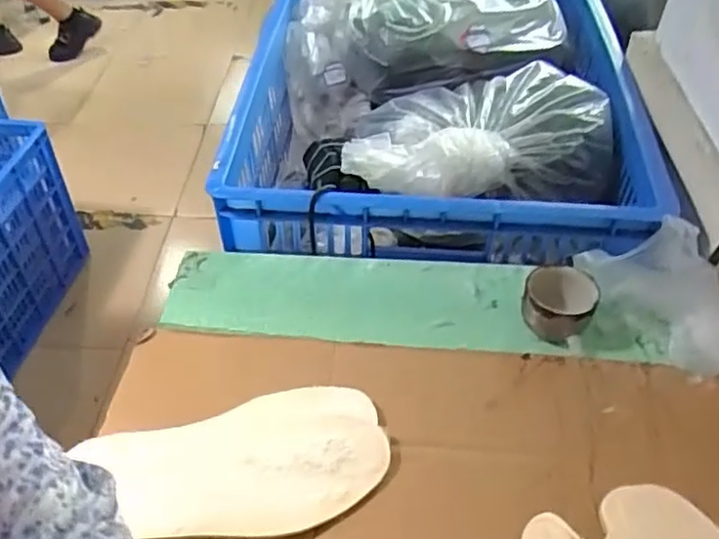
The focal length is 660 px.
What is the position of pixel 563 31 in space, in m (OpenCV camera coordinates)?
(0.290, -0.340, 0.964)

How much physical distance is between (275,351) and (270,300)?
0.214ft

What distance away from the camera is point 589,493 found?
51.5 centimetres

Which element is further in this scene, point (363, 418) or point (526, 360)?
point (526, 360)

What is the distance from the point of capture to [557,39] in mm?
948

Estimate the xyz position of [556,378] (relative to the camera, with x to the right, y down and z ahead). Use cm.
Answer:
(16.7, 9.3, 57.6)

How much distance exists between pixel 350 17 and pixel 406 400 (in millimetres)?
634

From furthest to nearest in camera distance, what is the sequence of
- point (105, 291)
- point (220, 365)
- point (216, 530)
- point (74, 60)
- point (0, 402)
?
point (74, 60) → point (105, 291) → point (220, 365) → point (216, 530) → point (0, 402)

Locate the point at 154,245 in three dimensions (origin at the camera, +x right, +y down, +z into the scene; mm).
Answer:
(-551, -64, 1743)

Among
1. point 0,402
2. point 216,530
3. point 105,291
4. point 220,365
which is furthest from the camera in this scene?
point 105,291

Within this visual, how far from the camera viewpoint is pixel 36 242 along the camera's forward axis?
4.693ft

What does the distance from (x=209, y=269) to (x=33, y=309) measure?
0.944 meters

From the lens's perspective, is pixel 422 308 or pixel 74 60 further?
pixel 74 60

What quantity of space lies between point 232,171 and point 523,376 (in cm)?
36.7

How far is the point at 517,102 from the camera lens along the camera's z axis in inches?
31.15

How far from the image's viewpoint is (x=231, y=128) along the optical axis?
74.3 centimetres

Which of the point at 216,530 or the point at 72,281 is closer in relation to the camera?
the point at 216,530

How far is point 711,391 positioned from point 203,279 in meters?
0.474

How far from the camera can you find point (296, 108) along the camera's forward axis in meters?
1.010

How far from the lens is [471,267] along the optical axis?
2.260 ft

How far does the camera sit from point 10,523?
0.311 metres

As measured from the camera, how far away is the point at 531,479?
515 mm

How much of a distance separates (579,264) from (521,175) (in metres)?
0.155
